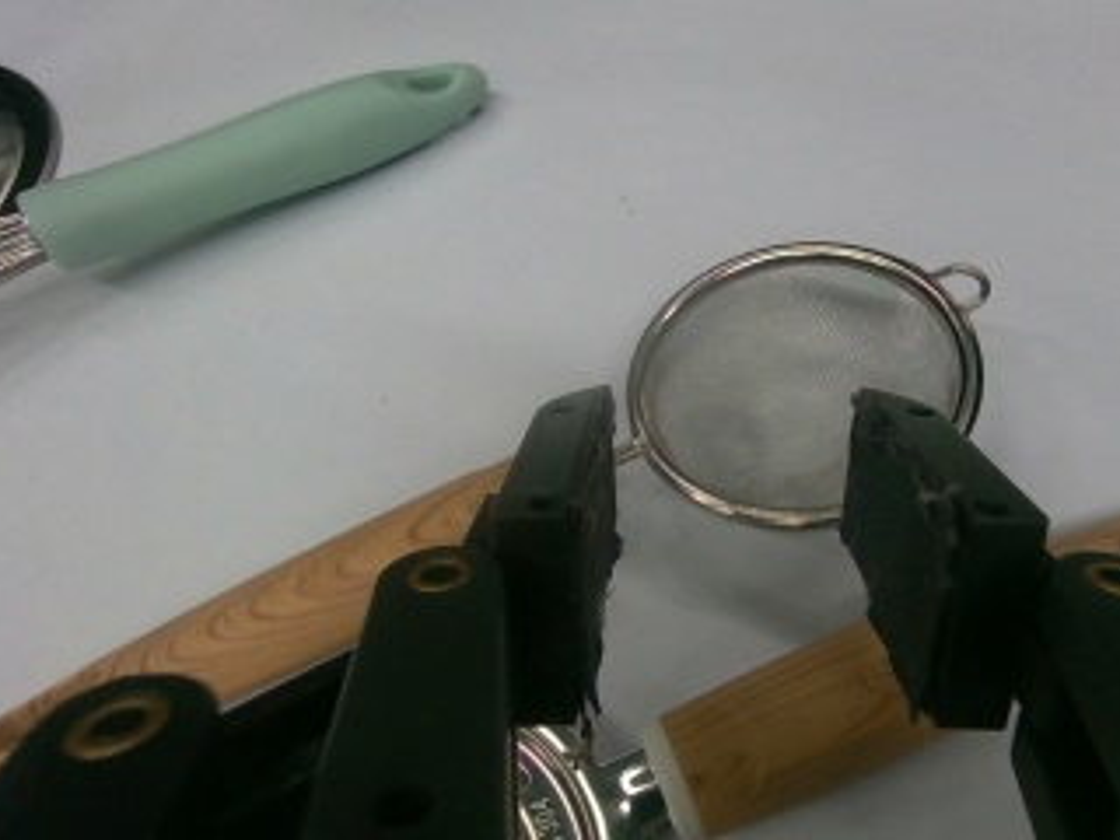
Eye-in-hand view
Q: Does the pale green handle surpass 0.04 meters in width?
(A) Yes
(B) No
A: (B) No
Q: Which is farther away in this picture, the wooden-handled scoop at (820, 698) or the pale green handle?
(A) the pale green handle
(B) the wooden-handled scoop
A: (A) the pale green handle
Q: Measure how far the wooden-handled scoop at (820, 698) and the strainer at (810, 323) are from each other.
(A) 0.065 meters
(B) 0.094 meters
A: (B) 0.094 meters
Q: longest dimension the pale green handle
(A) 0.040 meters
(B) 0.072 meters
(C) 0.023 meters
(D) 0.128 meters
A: (D) 0.128 meters
